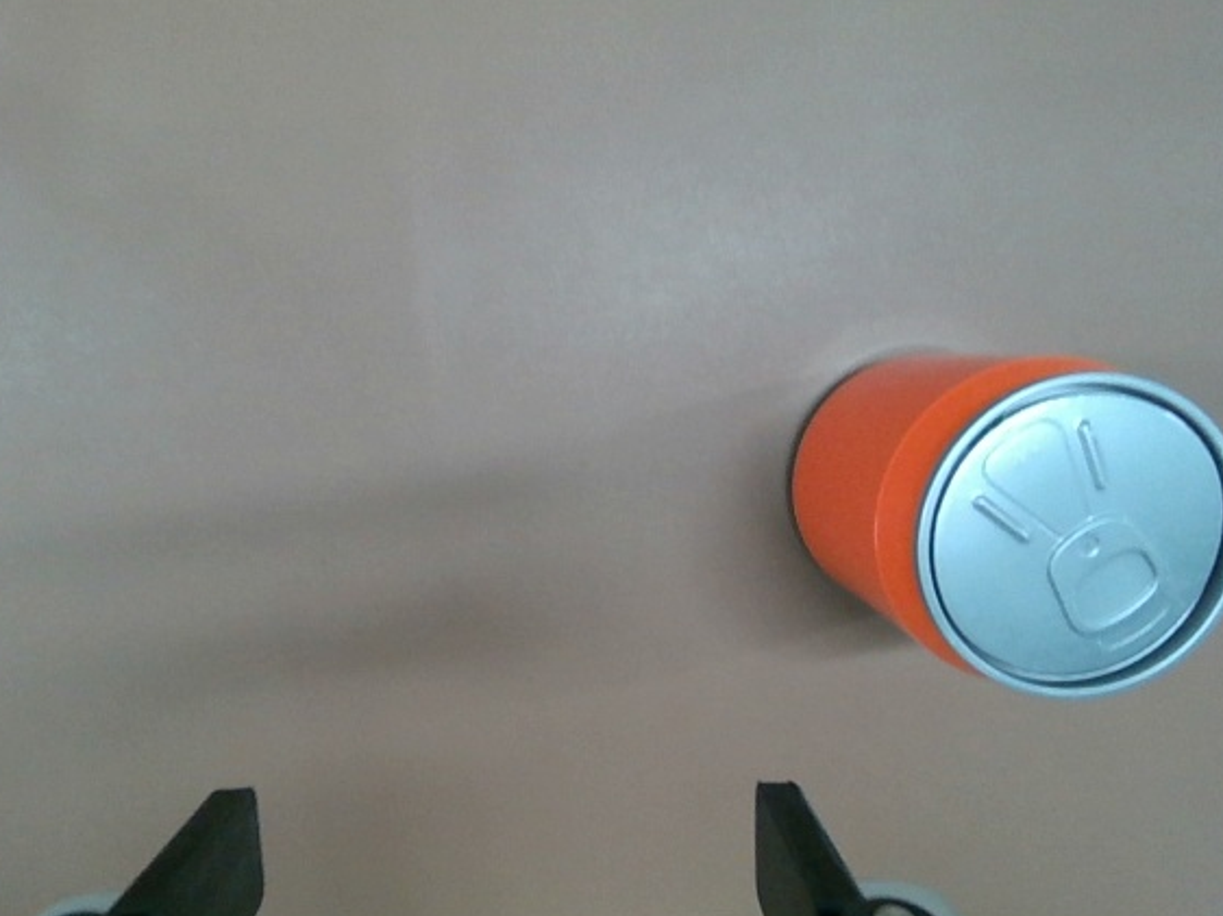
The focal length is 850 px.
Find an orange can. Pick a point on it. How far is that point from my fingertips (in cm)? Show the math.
Where the fingertips would meet: pixel (509, 797), depth ≈ 16.4 cm
Orange can: pixel (1041, 514), depth ≈ 41.4 cm
Ahead = object depth − fingertip depth = 41.4 − 16.4 = 25.0 cm
Right of the fingertips ≈ 24.7 cm
Down from the fingertips ≈ -4.8 cm
Straight-line distance = √(ahead² + right² + down²) = √(25.0² + 24.7² + (-4.8)²) = 35.5 cm
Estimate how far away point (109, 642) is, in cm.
63.5
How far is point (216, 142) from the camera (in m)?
0.574
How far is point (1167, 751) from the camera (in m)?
0.650
